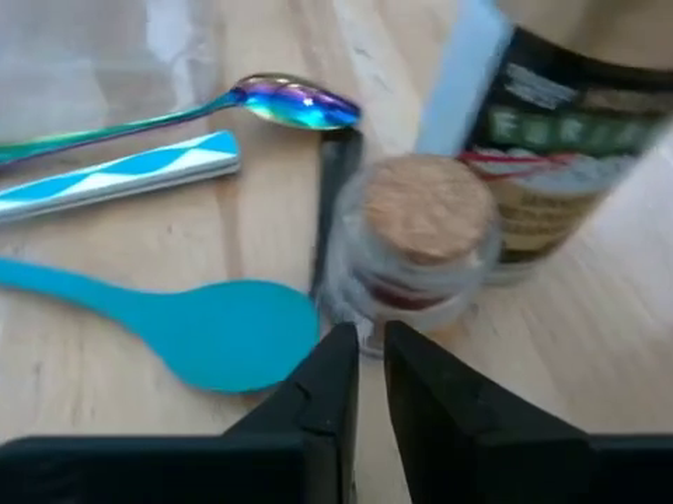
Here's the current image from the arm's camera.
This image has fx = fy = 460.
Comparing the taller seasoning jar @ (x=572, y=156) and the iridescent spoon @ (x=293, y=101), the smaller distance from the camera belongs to the taller seasoning jar.
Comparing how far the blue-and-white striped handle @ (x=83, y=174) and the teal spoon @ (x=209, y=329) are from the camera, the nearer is the teal spoon.
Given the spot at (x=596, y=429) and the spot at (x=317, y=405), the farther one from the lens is the spot at (x=596, y=429).
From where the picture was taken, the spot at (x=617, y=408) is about 13.9cm away.
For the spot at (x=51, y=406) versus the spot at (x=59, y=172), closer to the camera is the spot at (x=51, y=406).
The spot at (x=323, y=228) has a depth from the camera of 16.1cm.
